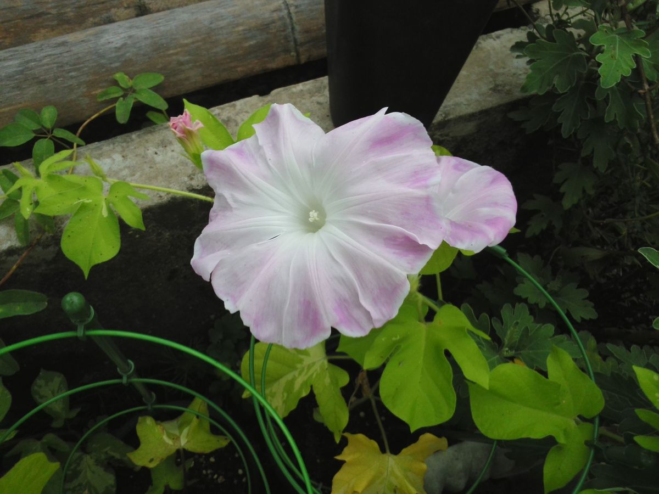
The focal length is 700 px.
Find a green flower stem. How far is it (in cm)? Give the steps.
Position in the image: (165, 190)
Edges: (107, 178), (213, 200)
Apparent size = sqrt((213 - 107)^2 + (200 - 178)^2) = 108 px
True size ≈ 5.4 cm
Distance = focal length * true size / apparent size = 700 * 5.4 / 108 = 35.0 cm
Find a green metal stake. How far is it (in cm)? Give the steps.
Position in the image: (102, 342)
Edges: (66, 294), (152, 402)
Apparent size = sqrt((152 - 66)^2 + (402 - 294)^2) = 138 px
True size ≈ 6.7 cm
Distance = focal length * true size / apparent size = 700 * 6.7 / 138 = 34.0 cm
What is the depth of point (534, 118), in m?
0.466
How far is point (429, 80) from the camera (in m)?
0.403
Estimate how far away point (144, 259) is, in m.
0.479
